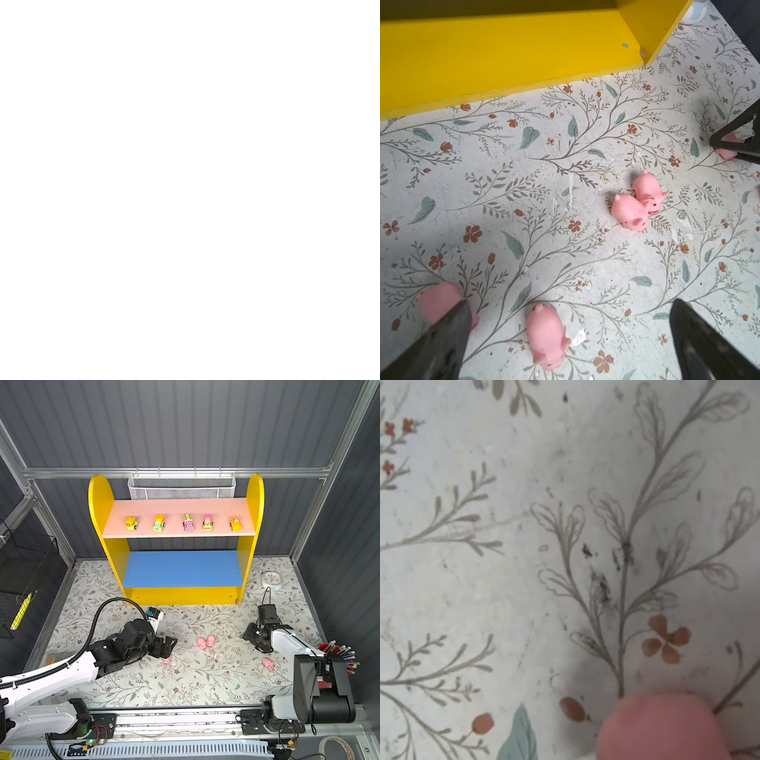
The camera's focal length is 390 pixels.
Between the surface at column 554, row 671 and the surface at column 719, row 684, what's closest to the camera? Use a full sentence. For the surface at column 554, row 671 versus the surface at column 719, row 684, closer to the camera is the surface at column 719, row 684.
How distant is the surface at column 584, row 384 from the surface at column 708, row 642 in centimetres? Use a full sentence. The distance separating the surface at column 708, row 642 and the surface at column 584, row 384 is roughly 6.7cm.
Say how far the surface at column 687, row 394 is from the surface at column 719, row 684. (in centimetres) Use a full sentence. The actual distance between the surface at column 687, row 394 and the surface at column 719, row 684 is close to 6.5cm.
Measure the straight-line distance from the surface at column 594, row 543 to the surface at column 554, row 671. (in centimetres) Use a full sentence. A straight line from the surface at column 594, row 543 to the surface at column 554, row 671 would be 3.5cm long.
